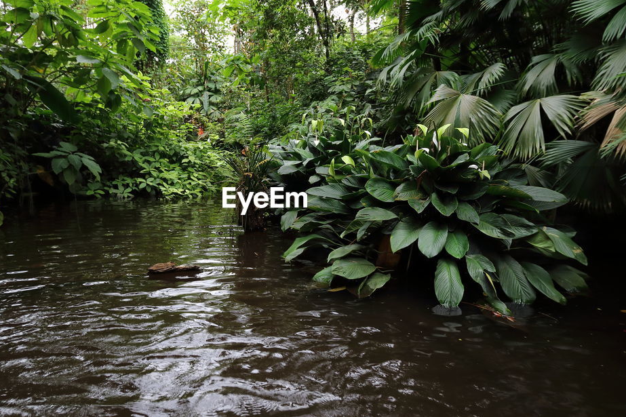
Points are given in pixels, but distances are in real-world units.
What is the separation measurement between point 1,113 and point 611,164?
225 inches

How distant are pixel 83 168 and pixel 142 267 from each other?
4.55 m

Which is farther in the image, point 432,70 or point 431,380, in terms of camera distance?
point 432,70

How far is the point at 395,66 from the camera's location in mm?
4215

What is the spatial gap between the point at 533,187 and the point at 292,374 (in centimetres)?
185

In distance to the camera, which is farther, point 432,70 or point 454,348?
point 432,70

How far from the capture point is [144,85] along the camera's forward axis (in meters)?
6.57

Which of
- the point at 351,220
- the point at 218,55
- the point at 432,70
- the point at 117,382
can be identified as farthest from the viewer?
the point at 218,55

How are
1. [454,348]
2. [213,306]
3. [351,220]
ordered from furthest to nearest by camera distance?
[351,220], [213,306], [454,348]

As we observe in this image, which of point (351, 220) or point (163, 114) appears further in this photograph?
point (163, 114)

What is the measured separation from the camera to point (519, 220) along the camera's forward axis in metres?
2.20

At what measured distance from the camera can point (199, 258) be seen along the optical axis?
123 inches

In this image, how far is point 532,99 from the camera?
2731mm

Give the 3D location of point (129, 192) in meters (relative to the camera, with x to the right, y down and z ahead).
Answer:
(-3.19, -0.28, 6.64)

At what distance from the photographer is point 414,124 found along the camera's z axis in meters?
4.28

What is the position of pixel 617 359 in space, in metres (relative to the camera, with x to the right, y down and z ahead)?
(1.30, 0.64, 1.54)

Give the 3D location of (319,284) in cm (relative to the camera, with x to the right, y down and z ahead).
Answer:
(5, 51, 254)

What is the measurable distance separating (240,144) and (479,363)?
27.2ft

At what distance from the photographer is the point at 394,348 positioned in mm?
1661

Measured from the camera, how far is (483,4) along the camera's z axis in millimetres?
3113

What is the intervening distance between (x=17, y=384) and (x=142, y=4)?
372 cm

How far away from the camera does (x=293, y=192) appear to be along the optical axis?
156 inches

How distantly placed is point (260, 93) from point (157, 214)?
6002 mm
